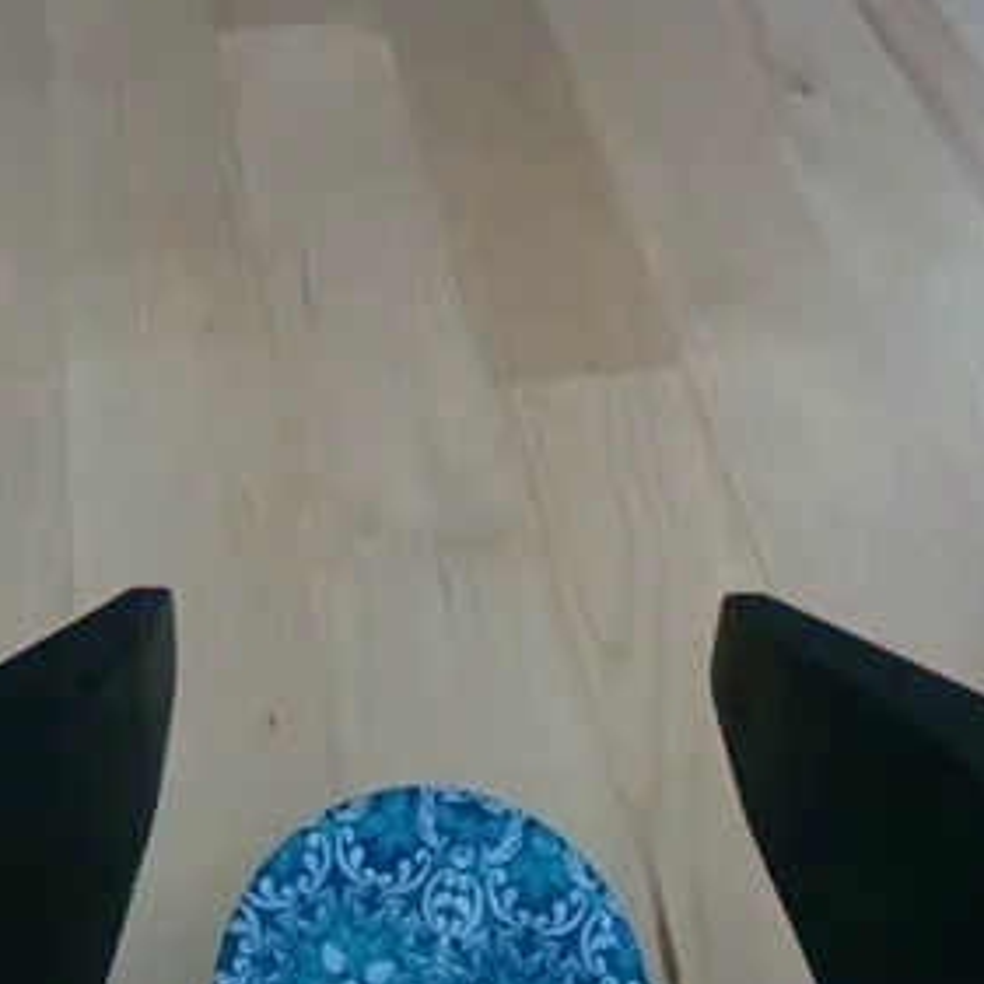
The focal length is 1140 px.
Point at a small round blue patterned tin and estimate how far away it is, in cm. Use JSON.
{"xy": [432, 943], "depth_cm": 16.3}
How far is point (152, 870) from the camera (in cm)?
20.5
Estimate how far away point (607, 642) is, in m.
0.231
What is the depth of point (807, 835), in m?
0.089
